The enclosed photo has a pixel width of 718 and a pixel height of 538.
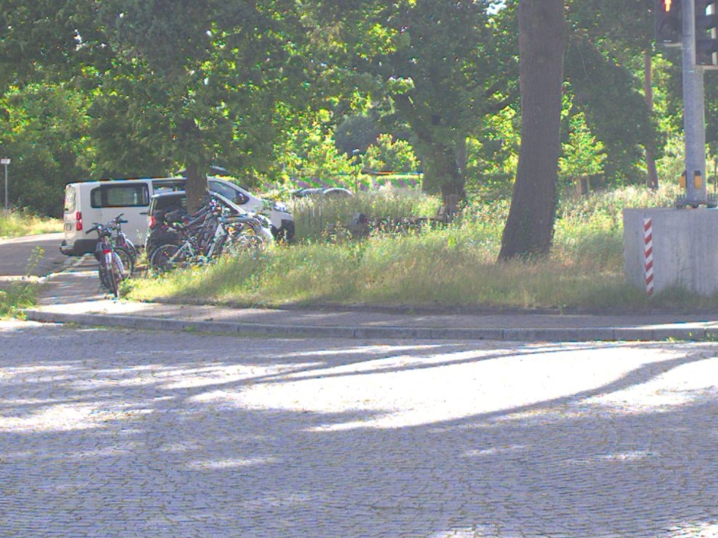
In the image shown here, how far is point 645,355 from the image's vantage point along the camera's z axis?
20.3m

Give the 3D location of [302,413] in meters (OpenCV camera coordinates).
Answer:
(-0.37, 0.95, 16.54)

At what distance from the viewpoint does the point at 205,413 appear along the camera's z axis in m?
16.9

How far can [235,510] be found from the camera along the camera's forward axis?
1174 centimetres

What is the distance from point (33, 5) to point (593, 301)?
21.5 metres

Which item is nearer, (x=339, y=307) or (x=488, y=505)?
(x=488, y=505)

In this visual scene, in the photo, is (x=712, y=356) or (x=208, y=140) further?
(x=208, y=140)

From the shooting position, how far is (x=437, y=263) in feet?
106

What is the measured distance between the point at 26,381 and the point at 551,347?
5.21 metres

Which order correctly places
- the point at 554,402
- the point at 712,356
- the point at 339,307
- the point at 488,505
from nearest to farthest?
the point at 488,505
the point at 554,402
the point at 712,356
the point at 339,307

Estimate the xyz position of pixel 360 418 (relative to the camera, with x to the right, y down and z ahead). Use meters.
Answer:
(0.01, 0.95, 16.15)

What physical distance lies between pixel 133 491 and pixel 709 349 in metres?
9.87

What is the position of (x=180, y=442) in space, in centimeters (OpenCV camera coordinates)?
(-106, 102, 1489)

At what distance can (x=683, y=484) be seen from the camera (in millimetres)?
12462

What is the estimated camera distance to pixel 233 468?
1351 cm

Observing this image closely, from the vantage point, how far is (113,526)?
11.3 meters

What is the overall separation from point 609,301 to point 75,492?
49.6 ft

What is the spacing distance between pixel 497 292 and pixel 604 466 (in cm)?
1516

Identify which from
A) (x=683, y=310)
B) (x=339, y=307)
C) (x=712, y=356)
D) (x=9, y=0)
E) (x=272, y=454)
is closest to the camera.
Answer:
(x=272, y=454)

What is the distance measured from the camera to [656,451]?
14.0 metres

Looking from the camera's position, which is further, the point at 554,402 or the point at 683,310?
the point at 683,310

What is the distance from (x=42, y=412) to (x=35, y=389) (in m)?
1.91

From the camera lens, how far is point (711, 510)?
450 inches
